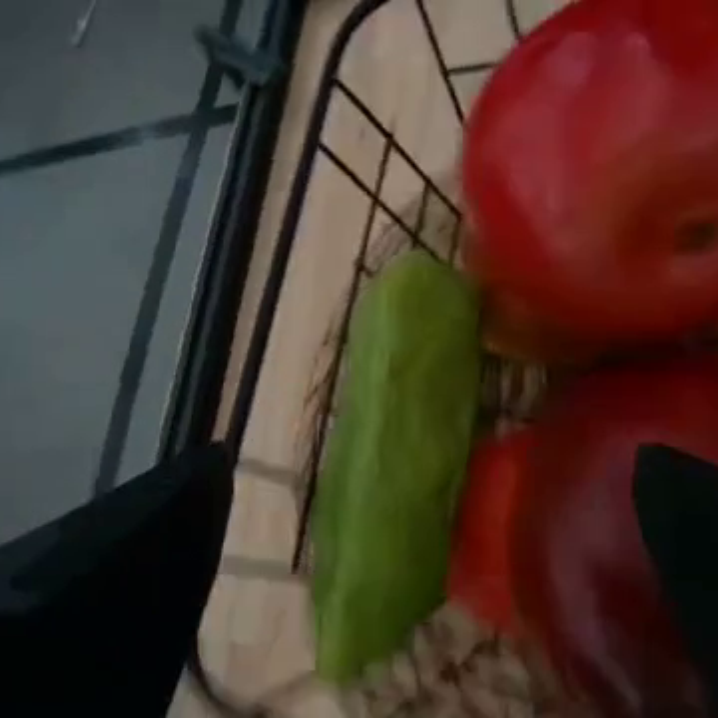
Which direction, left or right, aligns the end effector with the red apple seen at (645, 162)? Right.
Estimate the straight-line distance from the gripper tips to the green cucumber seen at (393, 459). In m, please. 0.038 m.
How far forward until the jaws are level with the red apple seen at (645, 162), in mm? 26 mm.
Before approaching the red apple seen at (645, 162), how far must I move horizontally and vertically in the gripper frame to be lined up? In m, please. 0.036 m to the right; 0.050 m up.
